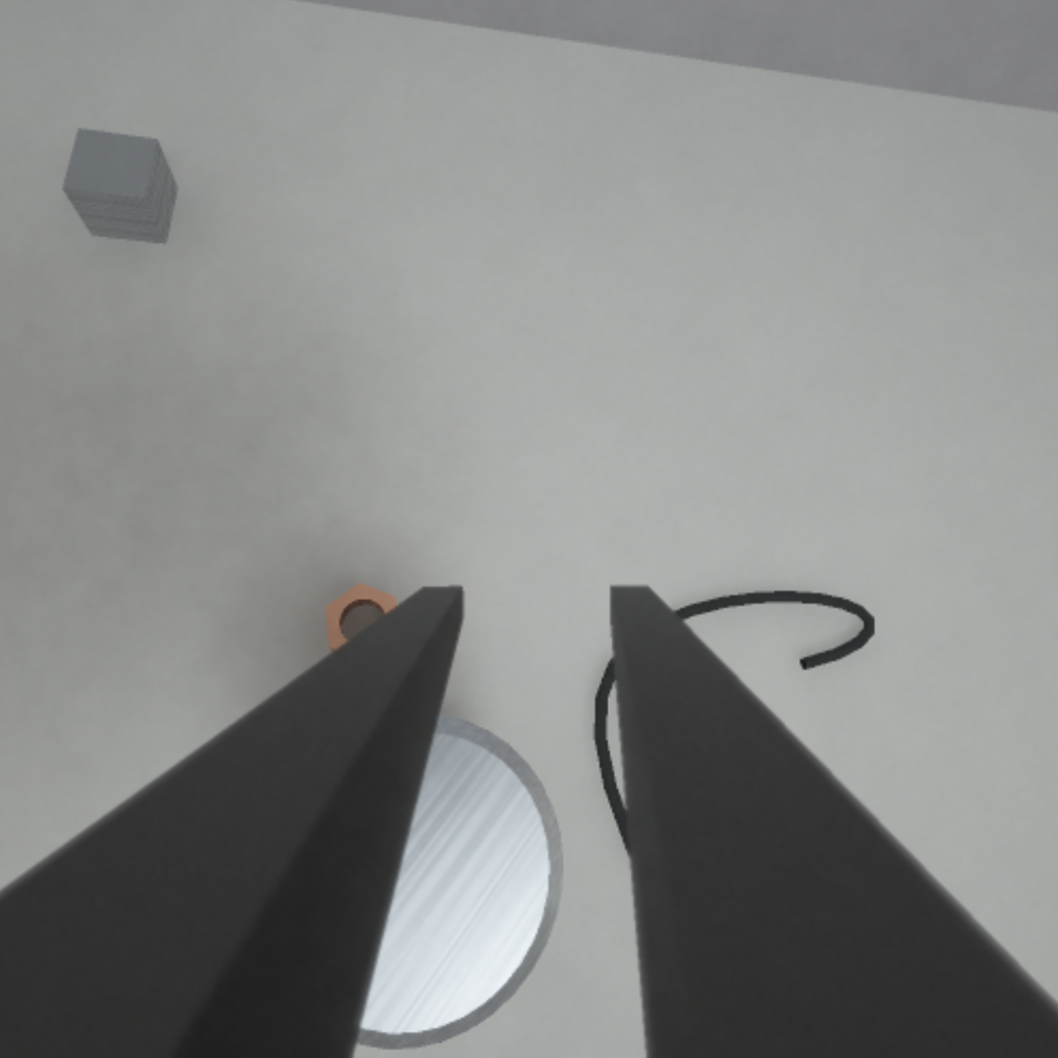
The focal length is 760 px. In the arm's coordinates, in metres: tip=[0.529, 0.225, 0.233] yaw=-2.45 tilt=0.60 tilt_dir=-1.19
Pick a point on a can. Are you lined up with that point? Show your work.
Can: at (466, 892)
Going straight down, the gripper lands at: (467, 676)
Offset right in the picture ≈ -0.007 m
Offset up in the picture ≈ -0.055 m
Picture right, in the arm's axes = (cos(yaw), sin(yaw)) = (cos(-2.45), sin(-2.45)) = (-0.770, -0.638)
Picture up, in the arm's axes = (-sin(yaw), cos(yaw)) = (0.638, -0.770)
Move = offset right * picture right + offset up * picture up = -0.007 * (-0.770, -0.638) + (-0.055) * (0.638, -0.770) = (-0.030, 0.047) m
Goal = tip + move = (0.529, 0.225) + (-0.030, 0.047) = (0.499, 0.272) m
Length of the move = sqrt((-0.030)^2 + 0.047^2) = 0.056 m
Lined up (within 0.02 m)? 0.056 >= 0.02, so no
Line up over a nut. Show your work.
Nut: at (348, 604)
Going straight down, the gripper lands at: (467, 676)
Offset right in the picture ≈ -0.046 m
Offset up in the picture ≈ 0.024 m
Picture right, in the arm's axes = (cos(yaw), sin(yaw)) = (cos(-2.45), sin(-2.45)) = (-0.770, -0.638)
Picture up, in the arm's axes = (-sin(yaw), cos(yaw)) = (0.638, -0.770)
Move = offset right * picture right + offset up * picture up = -0.046 * (-0.770, -0.638) + 0.024 * (0.638, -0.770) = (0.051, 0.011) m
Goal = tip + move = (0.529, 0.225) + (0.051, 0.011) = (0.580, 0.236) m
Length of the move = sqrt(0.051^2 + 0.011^2) = 0.052 m
Lined up before the move (within 0.02 m)? 0.052 >= 0.02, so no
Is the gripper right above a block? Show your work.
Block: at (120, 186)
Going straight down, the gripper lands at: (467, 676)
Offset right in the picture ≈ -0.148 m
Offset up in the picture ≈ 0.185 m
Picture right, in the arm's axes = (cos(yaw), sin(yaw)) = (cos(-2.45), sin(-2.45)) = (-0.770, -0.638)
Picture up, in the arm's axes = (-sin(yaw), cos(yaw)) = (0.638, -0.770)
Move = offset right * picture right + offset up * picture up = -0.148 * (-0.770, -0.638) + 0.185 * (0.638, -0.770) = (0.232, -0.048) m
Goal = tip + move = (0.529, 0.225) + (0.232, -0.048) = (0.761, 0.177) m
Length of the move = sqrt(0.232^2 + (-0.048)^2) = 0.237 m
Lined up (within 0.02 m)? 0.237 >= 0.02, so no
